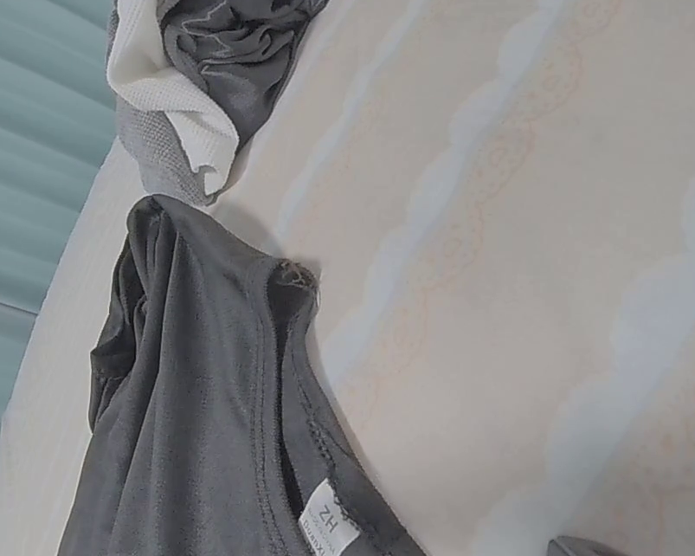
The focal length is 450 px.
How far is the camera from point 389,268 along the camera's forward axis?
0.461ft

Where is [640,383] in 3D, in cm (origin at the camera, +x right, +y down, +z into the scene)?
(5.7, 1.9, 7.6)

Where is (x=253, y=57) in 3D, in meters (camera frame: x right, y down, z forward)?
(-0.054, -0.131, 0.252)

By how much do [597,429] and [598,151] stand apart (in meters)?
0.066

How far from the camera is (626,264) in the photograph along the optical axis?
8.7cm

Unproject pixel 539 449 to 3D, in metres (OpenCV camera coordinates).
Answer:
(0.041, 0.035, 0.086)

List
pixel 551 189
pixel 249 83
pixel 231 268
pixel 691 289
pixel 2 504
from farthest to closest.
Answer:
pixel 2 504, pixel 249 83, pixel 231 268, pixel 551 189, pixel 691 289

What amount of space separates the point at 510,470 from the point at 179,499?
0.126 metres

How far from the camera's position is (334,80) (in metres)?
0.223

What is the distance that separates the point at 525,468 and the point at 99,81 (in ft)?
5.195

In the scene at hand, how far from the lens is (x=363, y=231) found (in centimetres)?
15.7

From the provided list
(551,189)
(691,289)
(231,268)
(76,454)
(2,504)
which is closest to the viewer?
(691,289)

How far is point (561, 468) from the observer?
0.265 ft

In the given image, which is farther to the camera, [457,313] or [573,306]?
[457,313]

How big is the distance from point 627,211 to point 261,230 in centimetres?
16.1

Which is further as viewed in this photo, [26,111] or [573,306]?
[26,111]

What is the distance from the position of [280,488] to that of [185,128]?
225 millimetres

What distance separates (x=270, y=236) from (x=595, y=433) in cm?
15.9

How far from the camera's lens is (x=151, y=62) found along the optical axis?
0.251 m

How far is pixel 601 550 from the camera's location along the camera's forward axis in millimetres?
68

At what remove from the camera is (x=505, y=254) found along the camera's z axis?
0.112m

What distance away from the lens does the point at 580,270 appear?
3.73 inches

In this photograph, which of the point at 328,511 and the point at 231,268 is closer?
the point at 328,511
